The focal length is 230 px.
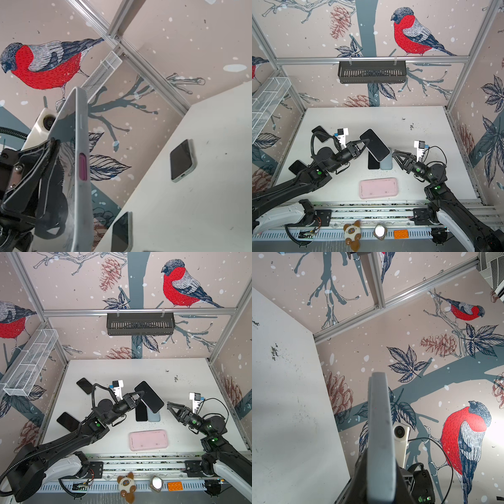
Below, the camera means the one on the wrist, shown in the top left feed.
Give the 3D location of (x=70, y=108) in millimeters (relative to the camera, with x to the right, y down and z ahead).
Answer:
(-50, -15, 197)

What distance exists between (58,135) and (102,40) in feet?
2.55

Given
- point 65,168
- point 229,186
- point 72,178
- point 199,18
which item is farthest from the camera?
point 199,18

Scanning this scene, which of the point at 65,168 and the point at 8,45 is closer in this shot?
the point at 65,168

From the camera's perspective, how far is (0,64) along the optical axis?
2.503 ft

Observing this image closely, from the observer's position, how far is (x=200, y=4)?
0.66 metres

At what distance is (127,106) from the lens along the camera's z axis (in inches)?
36.10

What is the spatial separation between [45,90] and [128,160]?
0.40m

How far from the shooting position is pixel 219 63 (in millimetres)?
756

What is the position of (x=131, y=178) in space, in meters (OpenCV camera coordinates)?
(0.016, 0.191, 0.871)

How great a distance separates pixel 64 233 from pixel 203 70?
774mm

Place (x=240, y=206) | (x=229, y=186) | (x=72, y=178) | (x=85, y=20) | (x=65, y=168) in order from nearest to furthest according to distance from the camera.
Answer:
(x=72, y=178) → (x=65, y=168) → (x=240, y=206) → (x=229, y=186) → (x=85, y=20)

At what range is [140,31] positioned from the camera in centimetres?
84.6

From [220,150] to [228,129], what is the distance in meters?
0.07

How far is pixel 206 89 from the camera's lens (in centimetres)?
85.3

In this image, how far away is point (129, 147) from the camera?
0.89m

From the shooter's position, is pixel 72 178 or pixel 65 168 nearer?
pixel 72 178

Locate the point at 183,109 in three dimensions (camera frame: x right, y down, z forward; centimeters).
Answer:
(22.4, -6.0, 96.6)

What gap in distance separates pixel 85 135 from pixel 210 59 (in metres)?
0.69

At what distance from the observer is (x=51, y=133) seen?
8.43 inches

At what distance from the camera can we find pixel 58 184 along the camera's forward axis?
0.16 m

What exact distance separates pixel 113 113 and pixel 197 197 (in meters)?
0.47

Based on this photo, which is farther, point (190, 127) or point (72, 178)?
point (190, 127)
